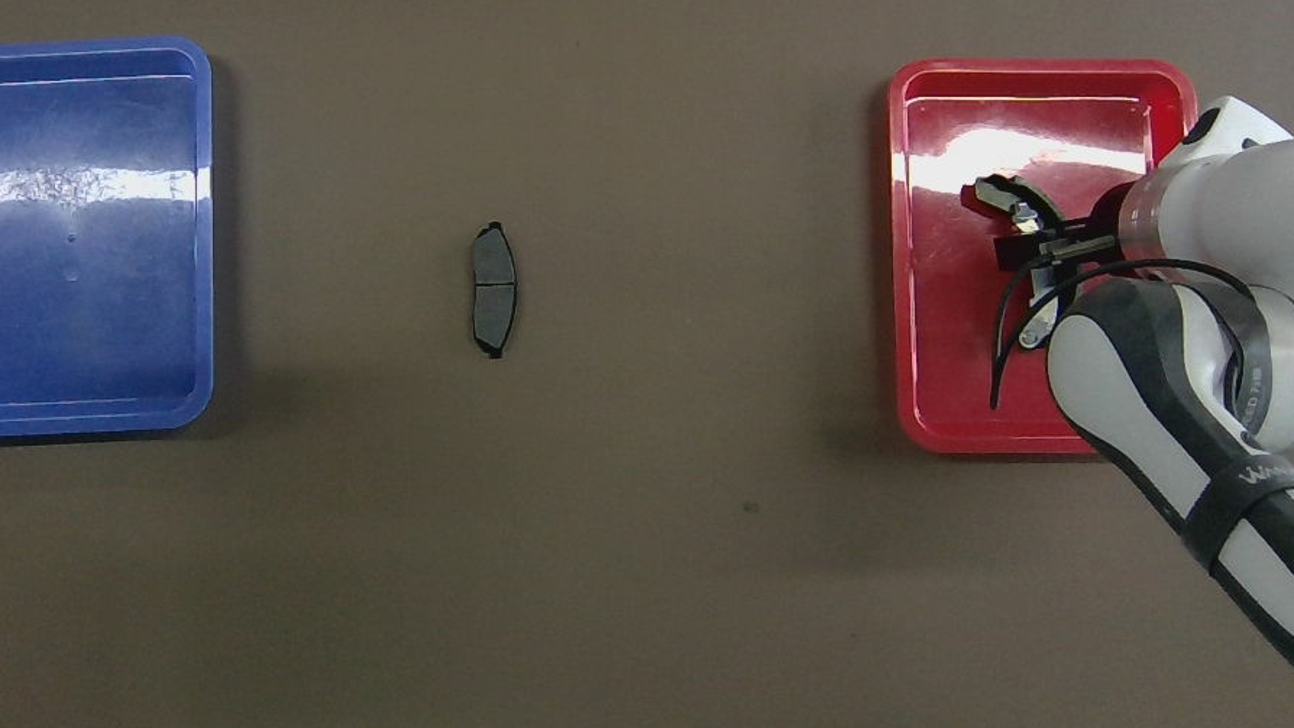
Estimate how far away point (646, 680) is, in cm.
81.7
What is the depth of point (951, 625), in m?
0.821
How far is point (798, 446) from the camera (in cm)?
84.1
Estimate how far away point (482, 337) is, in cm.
84.4
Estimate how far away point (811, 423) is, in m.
0.842
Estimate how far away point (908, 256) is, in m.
0.839
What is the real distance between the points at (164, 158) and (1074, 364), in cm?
72.5
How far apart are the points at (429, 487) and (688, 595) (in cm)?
23.5
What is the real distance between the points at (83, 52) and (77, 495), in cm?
37.8
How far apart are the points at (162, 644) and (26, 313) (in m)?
0.302
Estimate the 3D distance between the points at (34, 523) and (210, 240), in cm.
27.8
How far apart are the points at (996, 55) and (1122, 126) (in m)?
0.127
